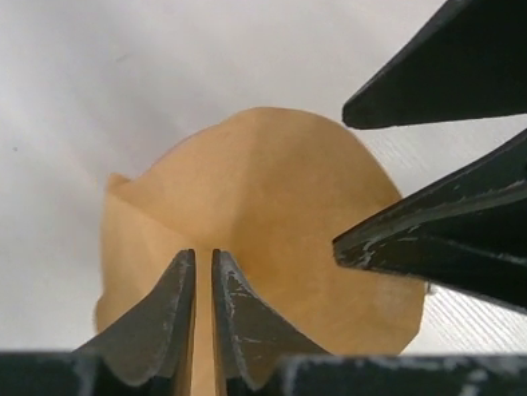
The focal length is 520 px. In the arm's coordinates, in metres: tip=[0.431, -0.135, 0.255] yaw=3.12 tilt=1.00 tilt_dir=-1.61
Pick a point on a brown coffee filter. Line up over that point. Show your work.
Brown coffee filter: at (265, 186)
Spot straight below the gripper: (201, 261)
Error right in the picture: about 0.021 m
Error up in the picture: about 0.025 m
Picture right, in the arm's axes = (cos(yaw), sin(yaw)) = (cos(3.12), sin(3.12)) = (-1.000, 0.022)
Picture up, in the arm's axes = (-sin(yaw), cos(yaw)) = (-0.022, -1.000)
Move = error right * picture right + error up * picture up = 0.021 * (-1.000, 0.022) + 0.025 * (-0.022, -1.000) = (-0.022, -0.025) m
New position = tip + move = (0.431, -0.135) + (-0.022, -0.025) = (0.409, -0.160) m
Length of the move = sqrt((-0.022)^2 + (-0.025)^2) = 0.033 m
Already lined up (within 0.02 m)? 0.033 >= 0.02, so no
